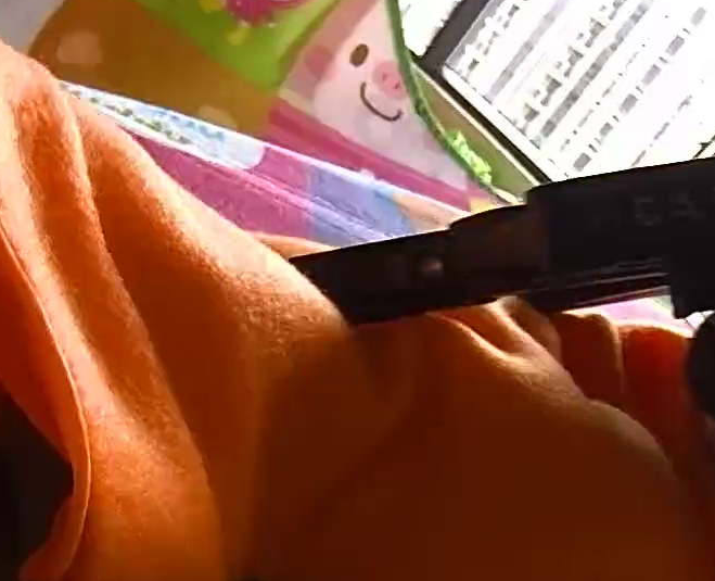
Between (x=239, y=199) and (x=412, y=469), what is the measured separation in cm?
19.4

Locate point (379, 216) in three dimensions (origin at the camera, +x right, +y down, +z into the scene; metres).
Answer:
(0.010, -0.034, 0.369)

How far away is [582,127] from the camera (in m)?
2.56

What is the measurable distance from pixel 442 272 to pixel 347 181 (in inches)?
9.50

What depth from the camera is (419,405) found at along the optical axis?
146 mm

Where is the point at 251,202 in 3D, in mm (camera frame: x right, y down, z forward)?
(-42, -35, 316)

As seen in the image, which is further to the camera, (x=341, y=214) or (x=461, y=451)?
(x=341, y=214)

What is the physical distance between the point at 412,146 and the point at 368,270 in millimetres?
568

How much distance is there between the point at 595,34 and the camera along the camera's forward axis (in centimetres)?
254.6

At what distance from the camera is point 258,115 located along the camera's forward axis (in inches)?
24.37

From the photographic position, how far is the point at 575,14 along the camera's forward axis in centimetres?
260.2

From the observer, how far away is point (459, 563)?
0.444ft

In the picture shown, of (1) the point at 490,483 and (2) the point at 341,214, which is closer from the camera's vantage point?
(1) the point at 490,483

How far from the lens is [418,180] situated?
2.236ft

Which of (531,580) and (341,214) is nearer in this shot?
(531,580)

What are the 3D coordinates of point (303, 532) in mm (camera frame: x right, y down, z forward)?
(-10, 41, 135)

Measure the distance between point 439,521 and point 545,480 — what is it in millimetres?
22

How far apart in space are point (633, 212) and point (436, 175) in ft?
1.86

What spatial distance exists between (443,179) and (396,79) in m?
0.10

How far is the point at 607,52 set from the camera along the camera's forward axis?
250.8 cm

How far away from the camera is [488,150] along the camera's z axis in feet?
8.34
